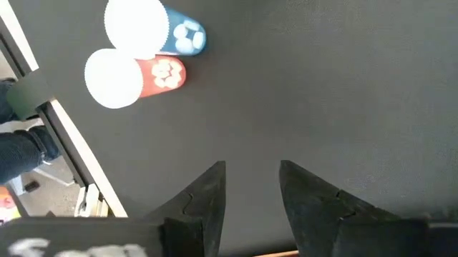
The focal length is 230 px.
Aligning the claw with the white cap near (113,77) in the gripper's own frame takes 6.4 cm left and 4.1 cm up.
